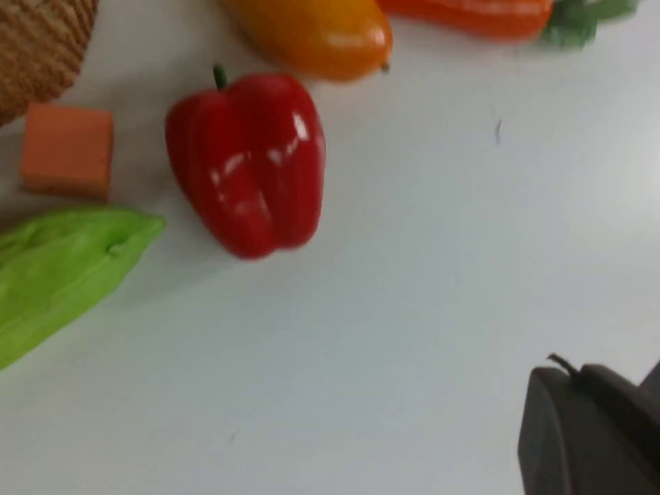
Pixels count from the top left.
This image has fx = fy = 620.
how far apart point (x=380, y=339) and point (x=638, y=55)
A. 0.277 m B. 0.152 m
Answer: A
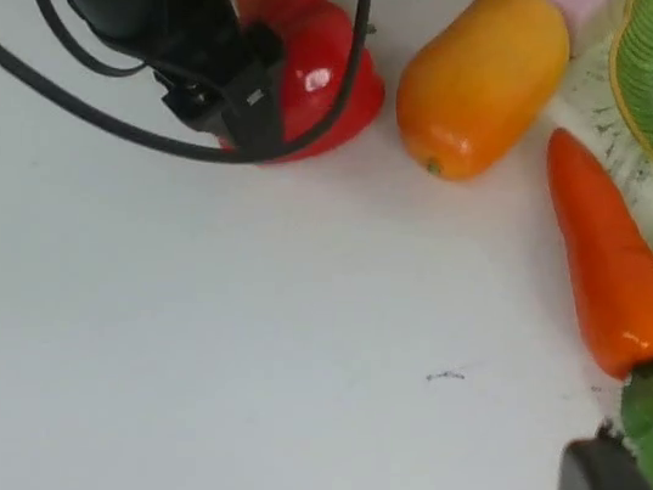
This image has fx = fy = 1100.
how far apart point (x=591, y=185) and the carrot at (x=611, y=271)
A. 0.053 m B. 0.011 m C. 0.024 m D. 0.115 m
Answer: A
